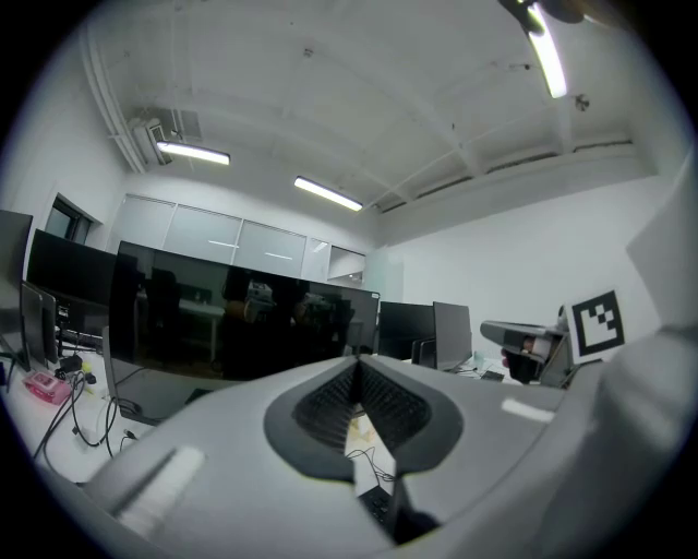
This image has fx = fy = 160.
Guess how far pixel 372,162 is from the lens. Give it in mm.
About 2496 millimeters.

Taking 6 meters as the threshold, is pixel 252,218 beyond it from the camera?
No.

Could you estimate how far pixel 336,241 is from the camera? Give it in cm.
About 323 centimeters.

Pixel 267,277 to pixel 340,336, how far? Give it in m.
About 0.22 meters.

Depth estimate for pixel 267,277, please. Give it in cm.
About 31 centimeters.

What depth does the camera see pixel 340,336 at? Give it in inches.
About 15 inches.

